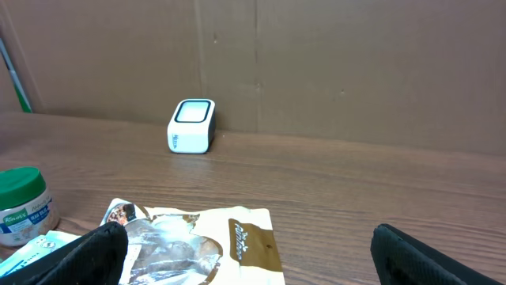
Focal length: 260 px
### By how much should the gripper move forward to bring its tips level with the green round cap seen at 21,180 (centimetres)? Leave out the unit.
19.7

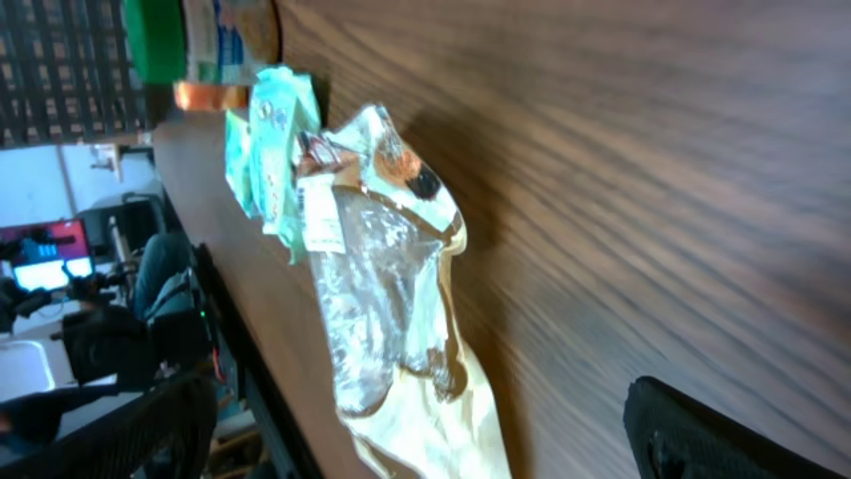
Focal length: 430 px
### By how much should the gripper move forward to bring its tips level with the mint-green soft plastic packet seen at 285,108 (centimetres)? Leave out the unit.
20.7

